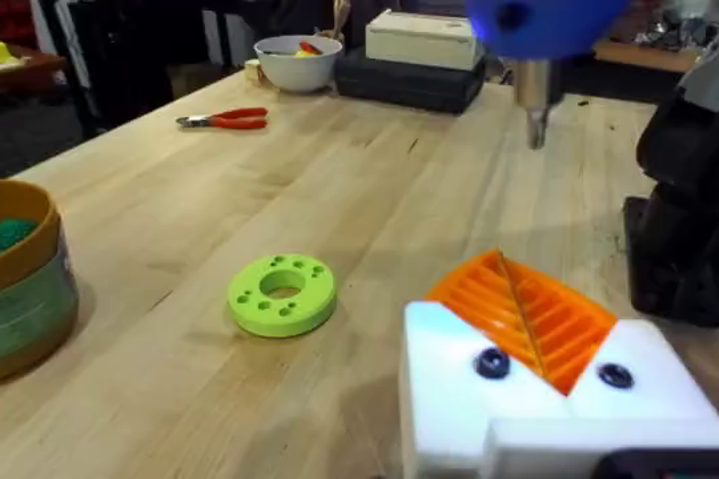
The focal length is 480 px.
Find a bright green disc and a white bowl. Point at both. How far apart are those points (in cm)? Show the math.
Bright green disc: at (274, 317), depth ≈ 37.1 cm
White bowl: at (298, 73), depth ≈ 80.5 cm
Offset across the image ≈ 34.4 cm
Depth offset = 80.5 − 37.1 = 43.4 cm
Total distance = √(offset across the image² + depth offset²) = √(34.4² + 43.4²) = 55.4 cm
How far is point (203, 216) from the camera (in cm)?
52.2
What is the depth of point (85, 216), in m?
0.52
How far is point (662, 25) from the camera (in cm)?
158.5
